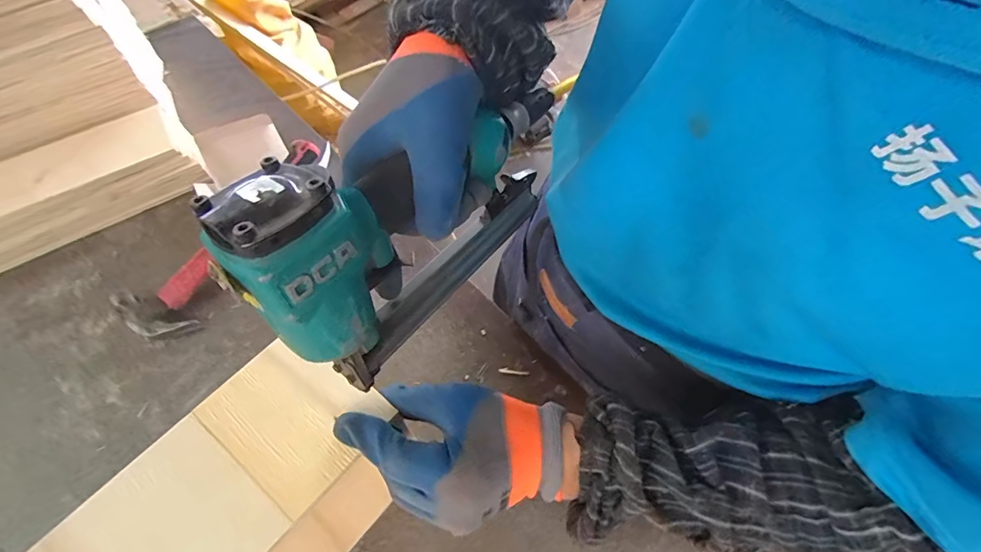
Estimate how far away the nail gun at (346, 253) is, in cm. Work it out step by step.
Opposite edges: (190, 203), (537, 203)
Physical span ≈ 22.3 cm
Apparent span = 537 − 190 = 347 px
Focal length ≈ 450 px
Depth = focal length × physical span ÷ apparent span = 450 × 22.3 ÷ 347 = 28.9 cm
